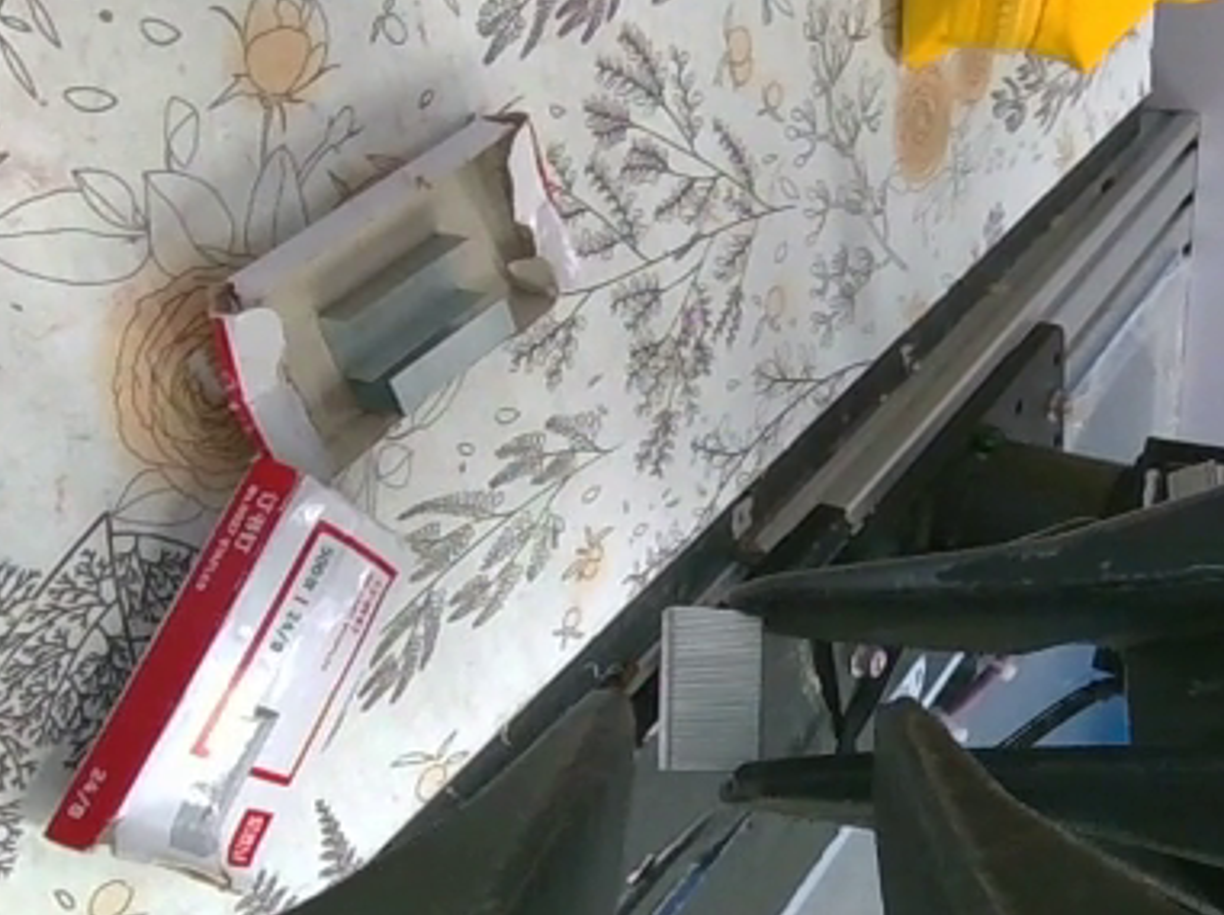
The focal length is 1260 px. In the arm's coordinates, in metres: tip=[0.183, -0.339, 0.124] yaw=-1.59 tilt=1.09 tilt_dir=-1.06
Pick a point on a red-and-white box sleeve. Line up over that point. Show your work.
Red-and-white box sleeve: at (236, 695)
Spot straight below the gripper: (152, 521)
Offset right in the picture ≈ -0.003 m
Offset up in the picture ≈ -0.026 m
Picture right, in the arm's axes = (cos(yaw), sin(yaw)) = (cos(-1.59), sin(-1.59)) = (-0.019, -1.000)
Picture up, in the arm's axes = (-sin(yaw), cos(yaw)) = (1.000, -0.019)
Move = offset right × picture right + offset up × picture up = -0.003 × (-0.019, -1.000) + (-0.026) × (1.000, -0.019) = (-0.026, 0.003) m
Target = tip + move = (0.183, -0.339) + (-0.026, 0.003) = (0.157, -0.336) m
Length of the move = √((-0.026)² + 0.003²) = 0.026 m
Lined up already (within 0.02 m)? 0.026 ≥ 0.02, so no
